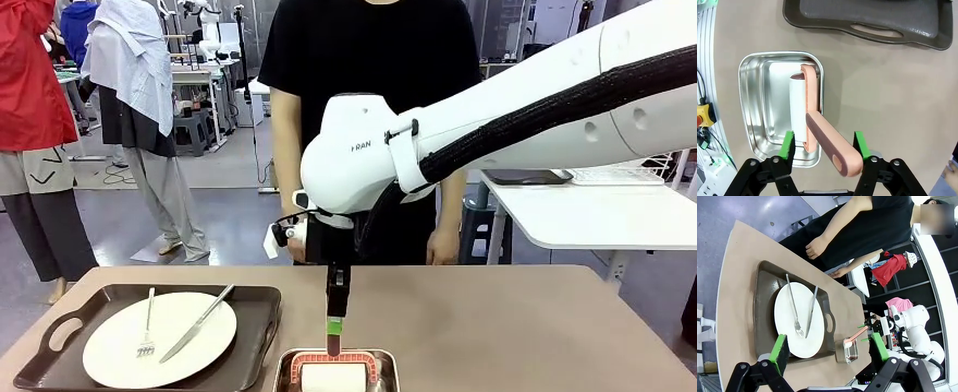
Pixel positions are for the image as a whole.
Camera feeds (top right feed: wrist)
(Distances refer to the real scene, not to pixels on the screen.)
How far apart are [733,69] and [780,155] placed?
23.1 cm

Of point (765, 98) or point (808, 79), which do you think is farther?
point (765, 98)

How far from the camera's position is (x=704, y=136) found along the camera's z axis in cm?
45.4

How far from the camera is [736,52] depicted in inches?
9.26

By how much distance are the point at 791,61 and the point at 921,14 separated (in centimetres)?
24.6

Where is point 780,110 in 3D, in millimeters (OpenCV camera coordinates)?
(-88, 20, 265)

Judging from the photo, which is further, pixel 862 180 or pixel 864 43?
pixel 864 43

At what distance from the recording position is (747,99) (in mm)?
214

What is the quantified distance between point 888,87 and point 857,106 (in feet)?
0.204

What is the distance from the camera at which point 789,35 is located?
0.223m

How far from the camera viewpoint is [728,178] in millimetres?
465

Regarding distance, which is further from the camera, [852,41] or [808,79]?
[852,41]

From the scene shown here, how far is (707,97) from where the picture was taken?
1.400 ft

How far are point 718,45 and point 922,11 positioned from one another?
40.1 centimetres

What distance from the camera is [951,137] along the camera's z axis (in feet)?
0.861

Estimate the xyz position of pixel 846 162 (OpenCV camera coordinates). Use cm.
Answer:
(1.5, 4.9, 10.8)

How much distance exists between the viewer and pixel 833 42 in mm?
223
